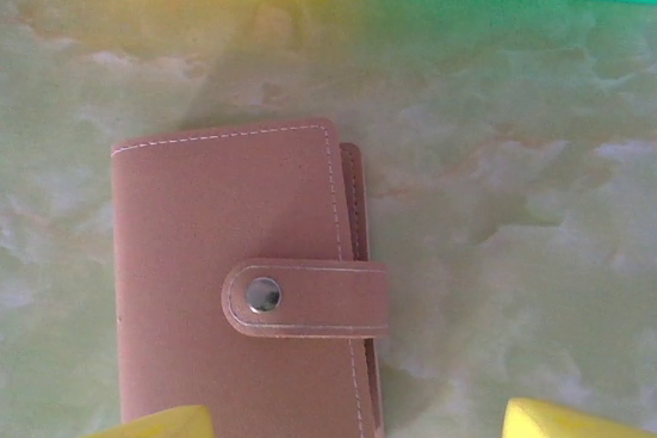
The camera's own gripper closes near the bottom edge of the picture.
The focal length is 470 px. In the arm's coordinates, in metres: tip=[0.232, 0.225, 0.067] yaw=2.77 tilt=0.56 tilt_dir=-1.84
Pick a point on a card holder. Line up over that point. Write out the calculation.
Card holder: pixel (240, 314)
Where the gripper would land: (367, 389)
Offset right in the image ≈ -0.034 m
Offset up in the image ≈ 0.022 m
Image right, in the arm's axes = (cos(yaw), sin(yaw)) = (cos(2.77), sin(2.77)) = (-0.932, 0.363)
Image up, in the arm's axes = (-sin(yaw), cos(yaw)) = (-0.363, -0.932)
Move = offset right * image right + offset up * image up = -0.034 * (-0.932, 0.363) + 0.022 * (-0.363, -0.932) = (0.024, -0.033) m
New position = tip + move = (0.232, 0.225) + (0.024, -0.033) = (0.256, 0.192) m
Length of the move = sqrt(0.024^2 + (-0.033)^2) = 0.041 m
Lined up before moving (within 0.02 m)? 0.041 >= 0.02, so no
